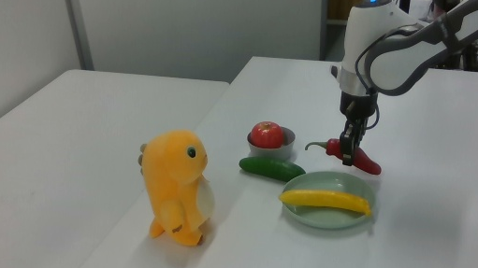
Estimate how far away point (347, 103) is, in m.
1.19
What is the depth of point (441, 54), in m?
0.96
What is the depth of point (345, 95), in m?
1.19
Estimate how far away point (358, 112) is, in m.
1.19
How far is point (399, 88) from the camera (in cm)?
101.8
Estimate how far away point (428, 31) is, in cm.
95.0
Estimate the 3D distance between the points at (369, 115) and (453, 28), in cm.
29.4
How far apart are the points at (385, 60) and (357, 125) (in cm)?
23.5
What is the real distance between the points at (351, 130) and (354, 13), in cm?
24.1
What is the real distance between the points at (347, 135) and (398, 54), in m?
0.25
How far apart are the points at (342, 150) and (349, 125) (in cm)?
5.9
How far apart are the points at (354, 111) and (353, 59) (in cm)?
11.4
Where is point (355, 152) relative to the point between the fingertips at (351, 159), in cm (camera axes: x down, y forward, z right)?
-1.6, 0.6, 1.2
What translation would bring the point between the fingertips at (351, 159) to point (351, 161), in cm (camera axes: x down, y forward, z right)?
0.7, -2.7, -0.6
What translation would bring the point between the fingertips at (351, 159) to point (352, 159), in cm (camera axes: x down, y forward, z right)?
0.3, -3.1, -0.5
